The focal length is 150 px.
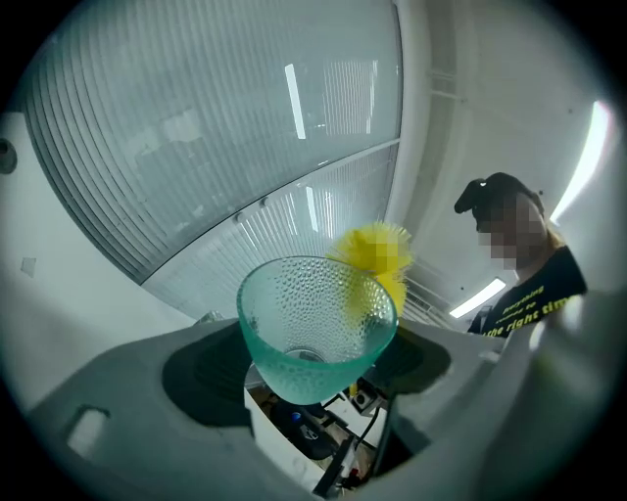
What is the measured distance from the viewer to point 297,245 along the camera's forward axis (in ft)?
2.325

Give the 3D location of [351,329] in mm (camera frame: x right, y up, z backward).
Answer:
(27, -60, -96)

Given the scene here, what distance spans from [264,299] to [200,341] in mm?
46

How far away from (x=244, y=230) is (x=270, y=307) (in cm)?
44.0

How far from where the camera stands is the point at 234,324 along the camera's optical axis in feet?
0.205

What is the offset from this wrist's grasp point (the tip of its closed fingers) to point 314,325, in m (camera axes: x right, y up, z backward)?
(-0.007, -0.006, 0.007)

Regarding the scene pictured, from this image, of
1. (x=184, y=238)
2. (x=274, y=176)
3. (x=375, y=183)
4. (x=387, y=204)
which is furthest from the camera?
(x=387, y=204)

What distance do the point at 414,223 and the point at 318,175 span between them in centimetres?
250.4

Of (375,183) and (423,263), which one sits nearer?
(375,183)

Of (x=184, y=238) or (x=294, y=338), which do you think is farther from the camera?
(x=184, y=238)

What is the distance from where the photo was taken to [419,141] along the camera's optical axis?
51.12 inches

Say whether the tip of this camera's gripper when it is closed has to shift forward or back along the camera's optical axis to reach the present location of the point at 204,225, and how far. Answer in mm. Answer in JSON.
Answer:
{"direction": "forward", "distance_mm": 249}

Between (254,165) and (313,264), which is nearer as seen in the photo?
(313,264)

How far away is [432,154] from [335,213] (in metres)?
1.939

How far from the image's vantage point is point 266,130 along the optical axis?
1.148 ft

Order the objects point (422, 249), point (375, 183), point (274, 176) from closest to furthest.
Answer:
point (274, 176), point (375, 183), point (422, 249)

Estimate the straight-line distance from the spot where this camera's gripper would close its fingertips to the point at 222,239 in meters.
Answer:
0.441

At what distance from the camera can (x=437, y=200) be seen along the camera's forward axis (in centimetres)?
175.9

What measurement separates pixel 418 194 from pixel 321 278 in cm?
264.6

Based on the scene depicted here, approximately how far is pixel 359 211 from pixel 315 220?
45.7 cm

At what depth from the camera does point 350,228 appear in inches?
41.46

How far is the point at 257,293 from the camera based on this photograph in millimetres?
81

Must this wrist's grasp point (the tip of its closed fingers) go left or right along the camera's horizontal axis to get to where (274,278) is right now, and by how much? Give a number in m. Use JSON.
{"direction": "left", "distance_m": 0.033}

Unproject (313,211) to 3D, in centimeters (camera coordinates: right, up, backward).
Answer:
(0.0, 16.4, -67.9)

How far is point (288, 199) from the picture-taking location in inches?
21.09

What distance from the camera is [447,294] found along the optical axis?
230.1 cm

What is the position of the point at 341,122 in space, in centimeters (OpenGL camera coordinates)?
(11.7, 52.9, -51.2)
